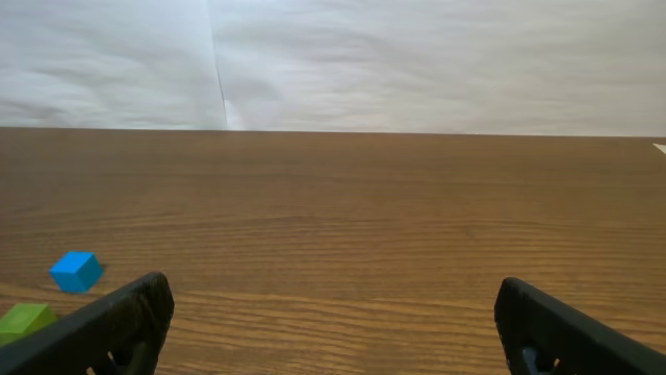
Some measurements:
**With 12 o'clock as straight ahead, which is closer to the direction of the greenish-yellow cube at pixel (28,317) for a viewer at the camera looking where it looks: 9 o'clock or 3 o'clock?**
9 o'clock.

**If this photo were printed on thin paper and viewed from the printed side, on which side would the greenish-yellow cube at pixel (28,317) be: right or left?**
Left.

